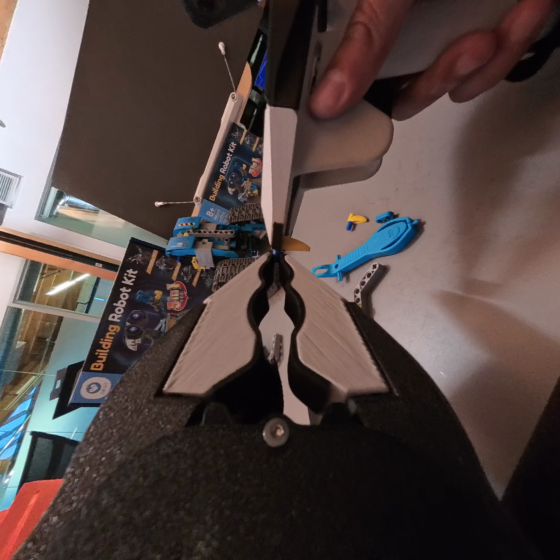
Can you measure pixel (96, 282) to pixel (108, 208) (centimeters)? 435.7
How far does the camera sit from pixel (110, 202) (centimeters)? 48.1
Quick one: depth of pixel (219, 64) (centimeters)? 41.7
